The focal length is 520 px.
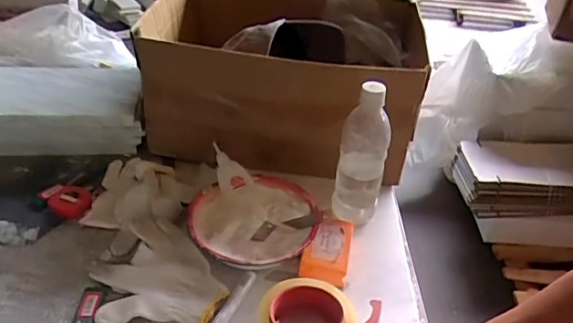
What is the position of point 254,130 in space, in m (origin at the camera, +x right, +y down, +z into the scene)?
(-0.048, -0.046, 0.781)

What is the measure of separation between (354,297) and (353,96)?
27.6cm

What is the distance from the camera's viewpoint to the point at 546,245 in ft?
5.182

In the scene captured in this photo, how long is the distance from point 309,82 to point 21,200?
1.448 ft

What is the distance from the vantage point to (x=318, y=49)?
90.8cm

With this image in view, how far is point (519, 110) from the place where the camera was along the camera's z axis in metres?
1.632

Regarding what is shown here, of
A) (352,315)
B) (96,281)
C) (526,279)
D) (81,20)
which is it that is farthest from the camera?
(526,279)

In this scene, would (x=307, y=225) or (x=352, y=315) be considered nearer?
(x=352, y=315)

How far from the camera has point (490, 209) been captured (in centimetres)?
157.5

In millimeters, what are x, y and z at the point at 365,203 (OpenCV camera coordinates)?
(109, 57, 716)

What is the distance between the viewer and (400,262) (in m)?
0.694

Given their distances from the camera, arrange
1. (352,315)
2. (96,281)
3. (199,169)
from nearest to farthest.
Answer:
(352,315) → (96,281) → (199,169)

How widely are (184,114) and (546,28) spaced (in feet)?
4.622

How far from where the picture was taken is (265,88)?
2.358 feet

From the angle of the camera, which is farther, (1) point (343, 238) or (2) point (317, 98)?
(2) point (317, 98)

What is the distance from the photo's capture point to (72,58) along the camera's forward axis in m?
1.019

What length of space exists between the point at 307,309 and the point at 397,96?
305 mm

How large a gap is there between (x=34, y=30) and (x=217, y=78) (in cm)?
56.9

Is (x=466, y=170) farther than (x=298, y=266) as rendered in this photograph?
Yes

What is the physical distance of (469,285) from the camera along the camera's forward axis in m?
1.755

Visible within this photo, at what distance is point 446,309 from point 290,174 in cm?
115.7

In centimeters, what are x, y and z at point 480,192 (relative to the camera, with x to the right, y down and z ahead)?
(57.7, 9.1, 153.8)

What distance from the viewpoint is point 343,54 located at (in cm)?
94.8
